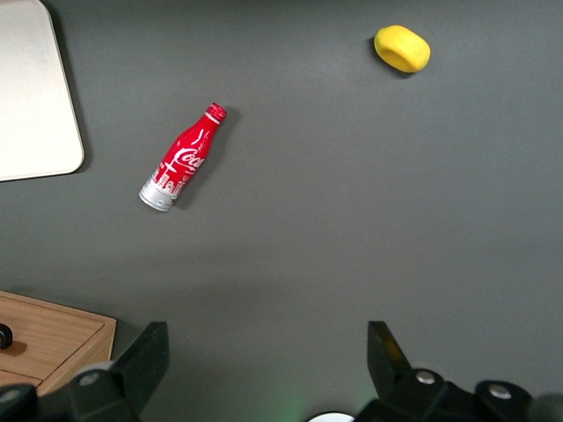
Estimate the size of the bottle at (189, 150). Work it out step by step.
Physical size ≈ 19.9 cm
Endpoints: (150, 205), (220, 107)
Apparent size = √((220 − 150)² + (205 − 107)²) = 120 px
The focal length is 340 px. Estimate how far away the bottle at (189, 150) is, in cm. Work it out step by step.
Depth = focal length × physical size / apparent size = 340 × 19.9 / 120 = 56.4 cm
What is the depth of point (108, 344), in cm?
61.8
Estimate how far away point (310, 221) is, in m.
0.600
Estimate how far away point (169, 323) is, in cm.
64.3
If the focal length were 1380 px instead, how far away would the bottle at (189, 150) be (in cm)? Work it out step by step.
Depth = focal length × physical size / apparent size = 1380 × 19.9 / 120 = 228.8 cm
